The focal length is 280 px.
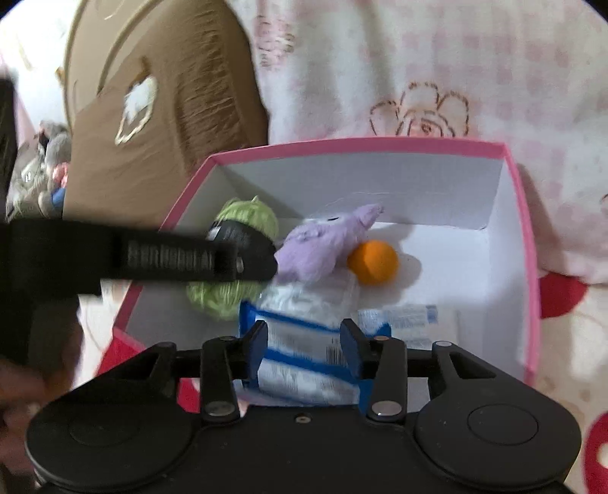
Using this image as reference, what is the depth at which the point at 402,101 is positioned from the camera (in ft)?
0.665

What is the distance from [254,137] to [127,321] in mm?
254

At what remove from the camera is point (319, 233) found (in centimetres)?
22.9

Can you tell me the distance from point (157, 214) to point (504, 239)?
0.446 meters

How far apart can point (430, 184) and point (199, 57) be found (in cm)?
30.1

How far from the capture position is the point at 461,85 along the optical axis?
0.544ft

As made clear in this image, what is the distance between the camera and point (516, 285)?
13.1cm

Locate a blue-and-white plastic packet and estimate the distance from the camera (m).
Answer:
(304, 360), 0.194 m

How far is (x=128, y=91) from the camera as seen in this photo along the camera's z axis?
34.0cm

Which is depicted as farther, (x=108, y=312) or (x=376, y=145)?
(x=108, y=312)

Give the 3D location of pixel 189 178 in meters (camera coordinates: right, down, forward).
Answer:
(-0.146, -0.110, 0.336)

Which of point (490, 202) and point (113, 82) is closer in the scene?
point (490, 202)

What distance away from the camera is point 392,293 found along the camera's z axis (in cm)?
24.3

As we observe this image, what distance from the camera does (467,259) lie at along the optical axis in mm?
231

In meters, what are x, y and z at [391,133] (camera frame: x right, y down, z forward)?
(0.080, -0.115, 0.224)

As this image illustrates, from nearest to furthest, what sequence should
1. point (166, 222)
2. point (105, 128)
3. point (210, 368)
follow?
point (210, 368) < point (166, 222) < point (105, 128)

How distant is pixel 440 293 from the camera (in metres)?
0.226

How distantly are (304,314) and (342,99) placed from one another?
196 millimetres
